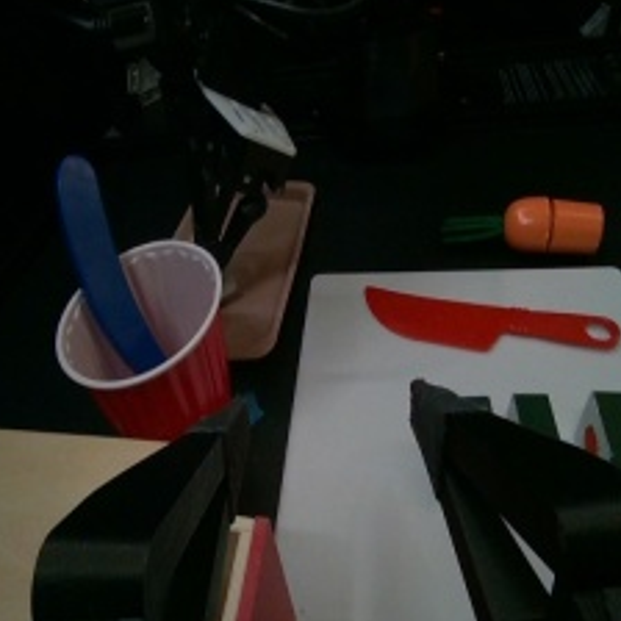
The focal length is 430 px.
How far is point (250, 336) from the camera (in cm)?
36.8
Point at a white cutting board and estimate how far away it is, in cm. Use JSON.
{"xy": [381, 597], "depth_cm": 23.9}
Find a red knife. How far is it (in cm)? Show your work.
Position in the image: (461, 325)
Edge pixels: (488, 348), (494, 307)
Size in the image = sqrt((494 - 488)^2 + (348 - 307)^2) = 41 px
Physical size ≈ 3.2 cm
Distance = focal length * physical size / size in the image = 430 * 3.2 / 41 = 33.6 cm
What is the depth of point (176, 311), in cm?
30.0
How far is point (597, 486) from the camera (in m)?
0.077
